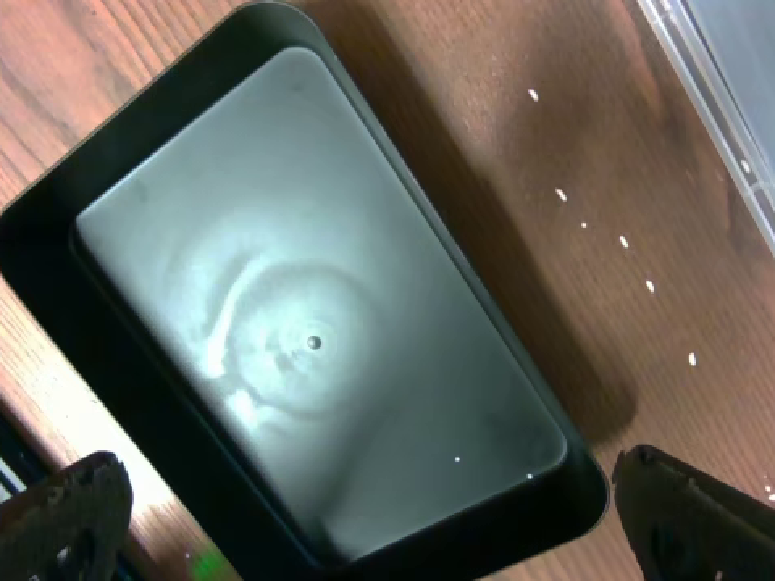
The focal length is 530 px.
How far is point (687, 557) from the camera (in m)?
0.07
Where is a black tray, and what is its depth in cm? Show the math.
Location: (42, 242)
Edge pixels: (139, 447), (455, 243)
Apparent span = sqrt((455 - 139)**2 + (447 - 243)**2) = 376 px
True span ~ 18.7 cm
Depth = focal length * true span / apparent span = 530 * 18.7 / 376 = 26.4 cm
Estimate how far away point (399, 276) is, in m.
0.26
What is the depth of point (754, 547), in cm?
6.0
